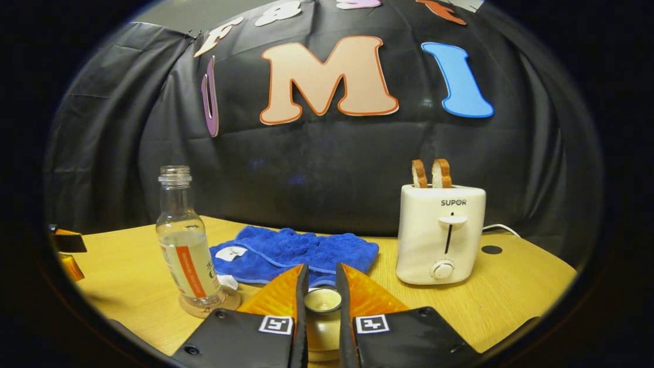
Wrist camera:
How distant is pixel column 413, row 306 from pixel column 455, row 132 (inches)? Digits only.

17.2

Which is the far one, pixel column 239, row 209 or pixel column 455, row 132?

pixel column 239, row 209

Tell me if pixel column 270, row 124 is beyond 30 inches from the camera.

no

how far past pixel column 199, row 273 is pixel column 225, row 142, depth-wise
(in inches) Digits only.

15.3

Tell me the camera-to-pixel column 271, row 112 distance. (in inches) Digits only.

18.3

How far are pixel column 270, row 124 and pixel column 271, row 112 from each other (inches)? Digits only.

1.4

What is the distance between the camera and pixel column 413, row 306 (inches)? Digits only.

7.1

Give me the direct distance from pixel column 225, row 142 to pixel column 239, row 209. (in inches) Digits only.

10.4

